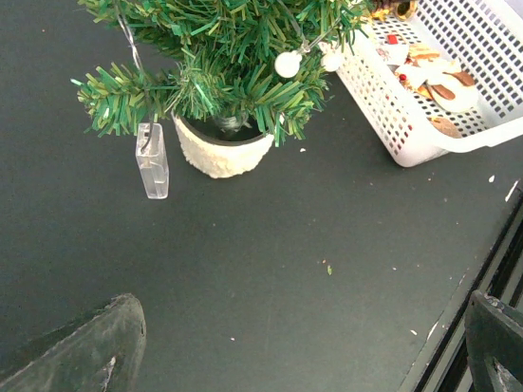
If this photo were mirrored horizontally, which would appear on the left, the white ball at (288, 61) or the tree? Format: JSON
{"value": "the white ball"}
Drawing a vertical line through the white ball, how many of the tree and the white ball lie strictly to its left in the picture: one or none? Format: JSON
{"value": "one"}
